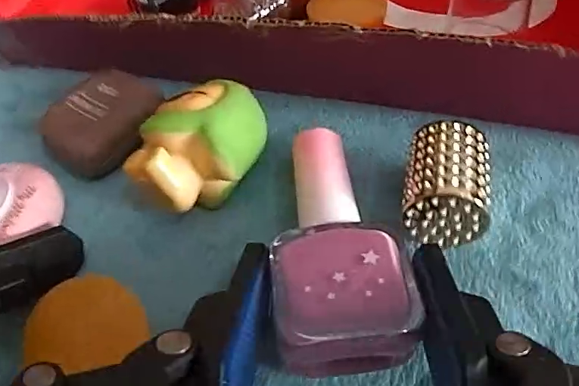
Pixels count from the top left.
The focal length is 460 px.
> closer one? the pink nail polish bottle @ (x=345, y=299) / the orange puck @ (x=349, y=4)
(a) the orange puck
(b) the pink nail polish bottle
b
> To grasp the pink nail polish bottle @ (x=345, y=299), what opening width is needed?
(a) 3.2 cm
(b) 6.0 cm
a
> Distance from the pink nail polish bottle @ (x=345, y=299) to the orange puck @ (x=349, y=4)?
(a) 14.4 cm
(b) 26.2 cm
a
